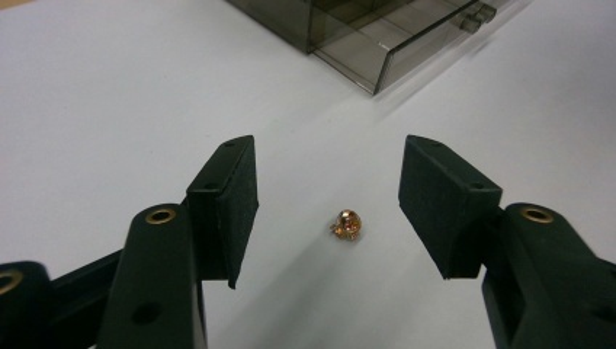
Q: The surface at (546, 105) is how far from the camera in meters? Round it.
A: 0.21
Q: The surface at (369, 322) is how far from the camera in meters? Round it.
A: 0.12
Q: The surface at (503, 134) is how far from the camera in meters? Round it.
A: 0.19
